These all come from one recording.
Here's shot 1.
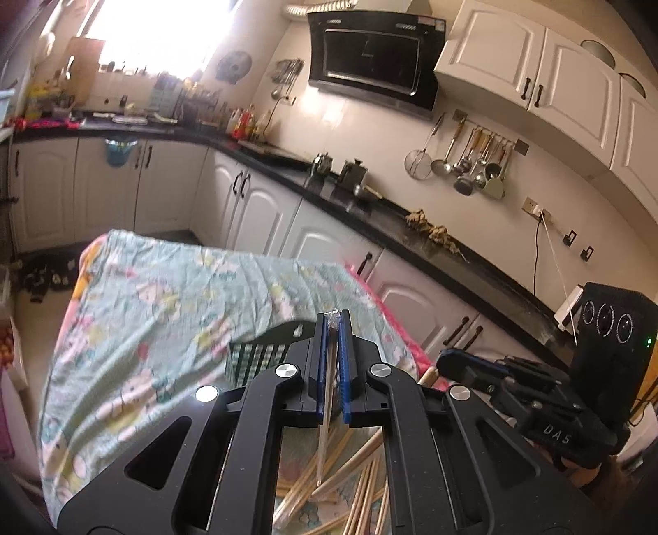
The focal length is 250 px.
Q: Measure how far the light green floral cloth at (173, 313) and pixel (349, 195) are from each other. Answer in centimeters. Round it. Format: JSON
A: {"result_cm": 96}
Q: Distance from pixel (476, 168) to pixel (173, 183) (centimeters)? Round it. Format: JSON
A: {"result_cm": 167}
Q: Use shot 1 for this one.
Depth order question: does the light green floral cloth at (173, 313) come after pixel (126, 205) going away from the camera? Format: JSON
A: {"result": false}
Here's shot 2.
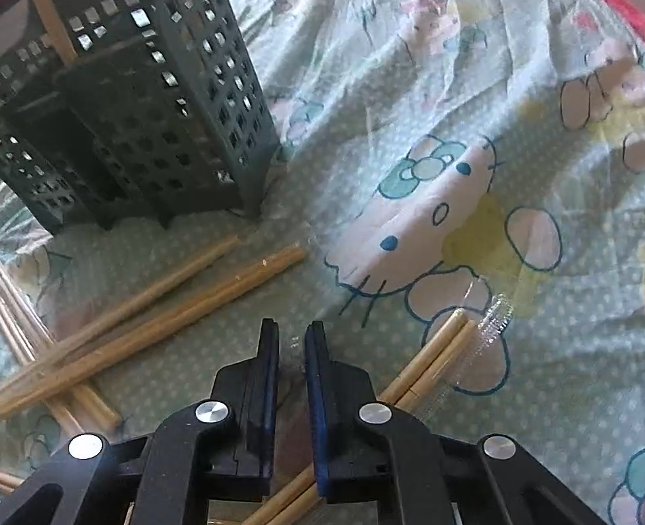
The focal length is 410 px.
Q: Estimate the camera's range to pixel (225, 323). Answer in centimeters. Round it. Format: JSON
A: {"result_cm": 17}
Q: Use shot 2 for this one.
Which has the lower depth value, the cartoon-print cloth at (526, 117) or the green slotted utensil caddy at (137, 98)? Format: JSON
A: {"result": "green slotted utensil caddy"}
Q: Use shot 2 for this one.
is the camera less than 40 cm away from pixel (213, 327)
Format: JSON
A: {"result": true}
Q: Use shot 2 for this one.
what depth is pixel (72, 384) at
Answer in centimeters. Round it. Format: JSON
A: {"result_cm": 16}
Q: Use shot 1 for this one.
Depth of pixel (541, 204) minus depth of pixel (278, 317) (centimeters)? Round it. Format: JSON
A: {"result_cm": 38}
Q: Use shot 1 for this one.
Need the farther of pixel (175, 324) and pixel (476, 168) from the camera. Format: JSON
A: {"result": "pixel (476, 168)"}
